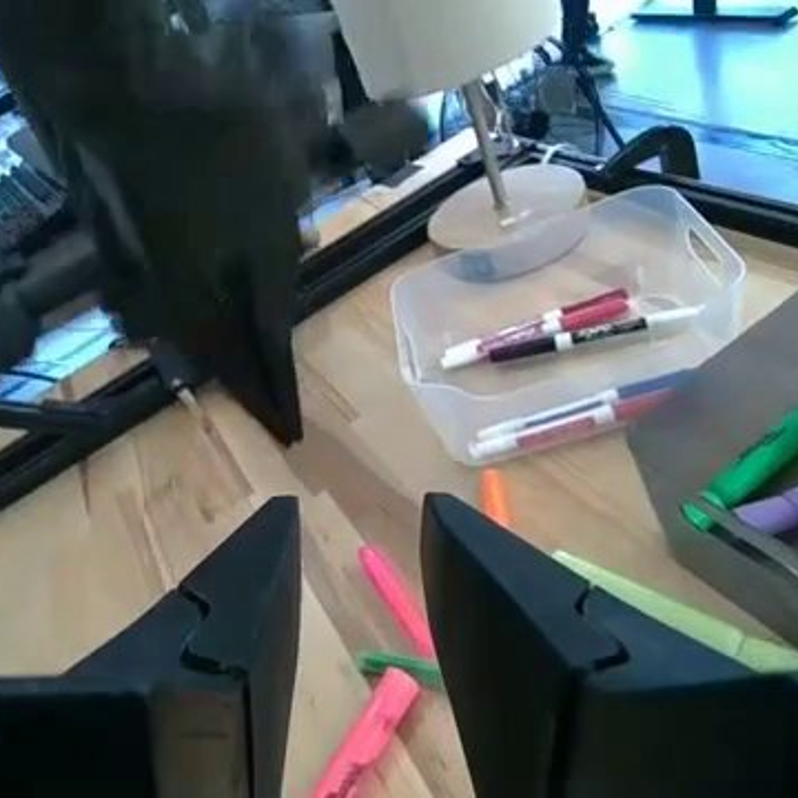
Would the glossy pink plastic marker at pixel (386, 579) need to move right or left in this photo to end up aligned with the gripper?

left

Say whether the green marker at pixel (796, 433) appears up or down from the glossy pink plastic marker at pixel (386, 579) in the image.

up

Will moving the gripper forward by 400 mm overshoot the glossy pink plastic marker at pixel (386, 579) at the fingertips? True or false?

true

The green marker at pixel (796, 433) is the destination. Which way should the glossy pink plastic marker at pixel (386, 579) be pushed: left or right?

right

